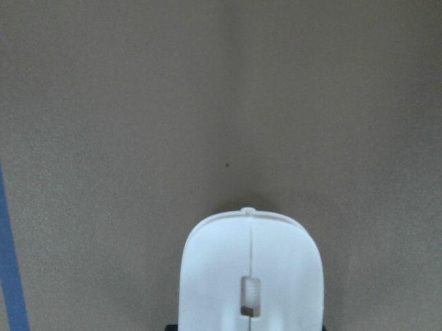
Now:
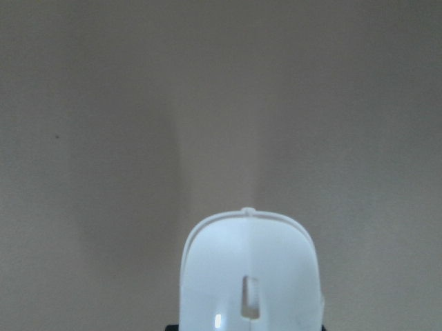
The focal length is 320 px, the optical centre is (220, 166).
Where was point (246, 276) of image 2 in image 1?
moved
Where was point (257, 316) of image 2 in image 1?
moved
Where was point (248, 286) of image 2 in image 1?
moved
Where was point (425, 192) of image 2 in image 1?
out of view
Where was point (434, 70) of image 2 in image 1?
out of view
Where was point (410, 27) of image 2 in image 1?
out of view
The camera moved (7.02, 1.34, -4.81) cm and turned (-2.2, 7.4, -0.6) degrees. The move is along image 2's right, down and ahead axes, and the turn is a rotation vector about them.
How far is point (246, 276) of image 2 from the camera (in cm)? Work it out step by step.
Match in image 1: it moved, so can't triangulate
Depth by eye ≈ 18.5 cm
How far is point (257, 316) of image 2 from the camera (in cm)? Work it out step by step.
Match in image 1: it moved, so can't triangulate
Depth by eye ≈ 17.4 cm
